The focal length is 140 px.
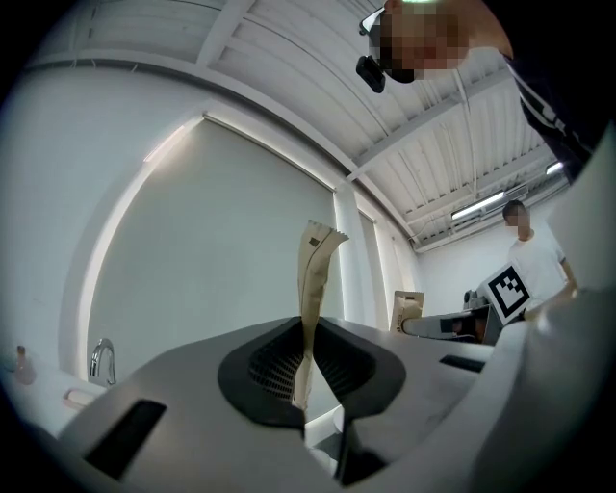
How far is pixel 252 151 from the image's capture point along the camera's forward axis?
1097 mm

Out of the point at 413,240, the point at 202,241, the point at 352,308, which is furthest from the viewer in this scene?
the point at 413,240

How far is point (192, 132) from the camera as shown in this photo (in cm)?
75.2

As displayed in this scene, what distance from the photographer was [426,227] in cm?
292.4

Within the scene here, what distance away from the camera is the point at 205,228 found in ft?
2.293

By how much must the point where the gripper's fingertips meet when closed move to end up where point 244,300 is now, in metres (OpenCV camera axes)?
(-0.345, 0.238, 0.615)

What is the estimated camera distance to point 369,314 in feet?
3.626

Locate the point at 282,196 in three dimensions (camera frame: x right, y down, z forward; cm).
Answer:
(-20.6, -41.7, 115.8)

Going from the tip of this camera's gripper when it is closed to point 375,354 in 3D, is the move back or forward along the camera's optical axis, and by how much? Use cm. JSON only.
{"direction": "back", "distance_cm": 5.2}

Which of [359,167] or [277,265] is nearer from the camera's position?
[277,265]

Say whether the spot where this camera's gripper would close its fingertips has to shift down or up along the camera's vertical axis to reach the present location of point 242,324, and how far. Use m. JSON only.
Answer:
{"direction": "down", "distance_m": 0.349}

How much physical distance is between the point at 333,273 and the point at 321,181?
106.4 cm

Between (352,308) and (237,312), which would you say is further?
(352,308)

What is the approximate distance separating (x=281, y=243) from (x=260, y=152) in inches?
34.66

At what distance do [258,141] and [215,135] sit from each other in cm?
39.7

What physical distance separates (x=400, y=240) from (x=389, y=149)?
1.994 metres

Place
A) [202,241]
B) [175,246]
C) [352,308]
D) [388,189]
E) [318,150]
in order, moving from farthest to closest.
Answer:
[388,189] > [318,150] > [352,308] > [202,241] > [175,246]

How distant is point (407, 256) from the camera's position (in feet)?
8.533

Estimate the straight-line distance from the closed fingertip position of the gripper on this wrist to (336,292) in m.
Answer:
1.179

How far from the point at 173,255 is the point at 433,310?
4.572 m

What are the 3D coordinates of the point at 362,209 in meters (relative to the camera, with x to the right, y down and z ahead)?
(0.825, -0.567, 2.064)

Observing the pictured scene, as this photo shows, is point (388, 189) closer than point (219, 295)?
No

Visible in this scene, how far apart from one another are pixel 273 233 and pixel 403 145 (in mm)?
1703

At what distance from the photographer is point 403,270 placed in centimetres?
240.5

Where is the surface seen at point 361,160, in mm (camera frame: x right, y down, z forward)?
(674, -1084, 1593)

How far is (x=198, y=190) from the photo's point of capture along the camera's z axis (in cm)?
72.0

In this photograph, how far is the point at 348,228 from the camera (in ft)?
4.732
